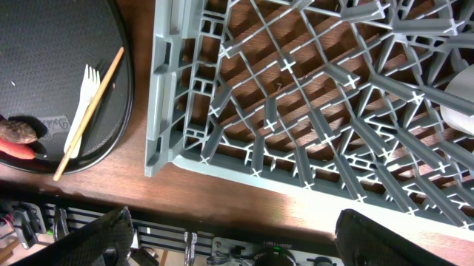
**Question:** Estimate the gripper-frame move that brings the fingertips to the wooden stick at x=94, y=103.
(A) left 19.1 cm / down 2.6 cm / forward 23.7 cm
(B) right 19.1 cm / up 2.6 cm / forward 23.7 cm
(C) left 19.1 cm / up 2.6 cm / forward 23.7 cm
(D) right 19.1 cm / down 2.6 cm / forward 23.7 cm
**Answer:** (A)

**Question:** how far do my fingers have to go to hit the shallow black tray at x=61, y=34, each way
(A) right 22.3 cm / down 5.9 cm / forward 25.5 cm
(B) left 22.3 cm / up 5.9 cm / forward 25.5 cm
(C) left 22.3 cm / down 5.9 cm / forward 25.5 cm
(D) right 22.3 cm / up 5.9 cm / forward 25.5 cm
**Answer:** (B)

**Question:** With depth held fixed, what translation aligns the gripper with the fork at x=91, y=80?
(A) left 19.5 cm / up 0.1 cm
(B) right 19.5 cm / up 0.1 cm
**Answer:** (A)

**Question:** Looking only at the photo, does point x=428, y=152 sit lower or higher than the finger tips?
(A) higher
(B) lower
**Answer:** (A)

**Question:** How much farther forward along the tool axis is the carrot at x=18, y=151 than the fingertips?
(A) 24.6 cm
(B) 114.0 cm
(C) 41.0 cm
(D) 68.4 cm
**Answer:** (A)

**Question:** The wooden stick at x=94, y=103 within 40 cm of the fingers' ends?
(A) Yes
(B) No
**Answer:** (A)

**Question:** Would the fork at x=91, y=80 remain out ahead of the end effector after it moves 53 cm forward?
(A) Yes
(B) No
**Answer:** (B)

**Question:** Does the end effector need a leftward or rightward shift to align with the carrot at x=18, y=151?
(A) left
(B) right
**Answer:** (A)

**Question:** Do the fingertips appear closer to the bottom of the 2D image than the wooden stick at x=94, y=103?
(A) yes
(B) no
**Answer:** (A)

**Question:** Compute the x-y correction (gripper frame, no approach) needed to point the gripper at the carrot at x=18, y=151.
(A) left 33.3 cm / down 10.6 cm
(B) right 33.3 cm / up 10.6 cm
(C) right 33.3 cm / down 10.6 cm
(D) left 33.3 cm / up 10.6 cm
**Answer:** (A)

